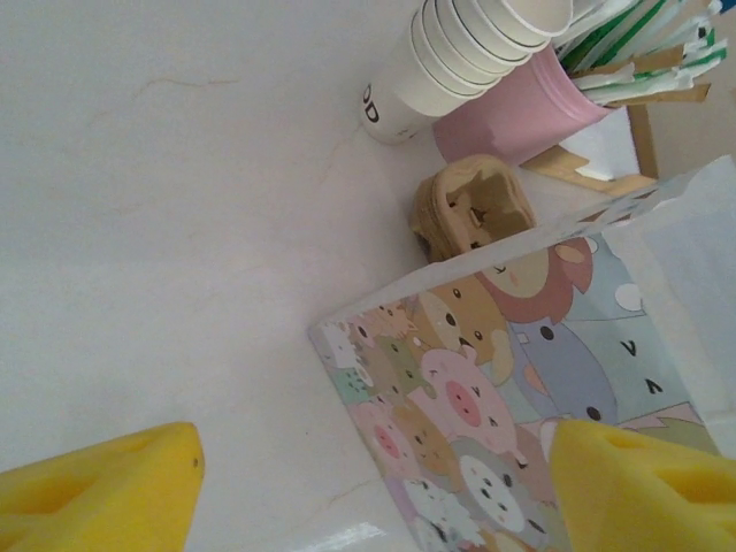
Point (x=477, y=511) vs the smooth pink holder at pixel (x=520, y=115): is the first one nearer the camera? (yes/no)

yes

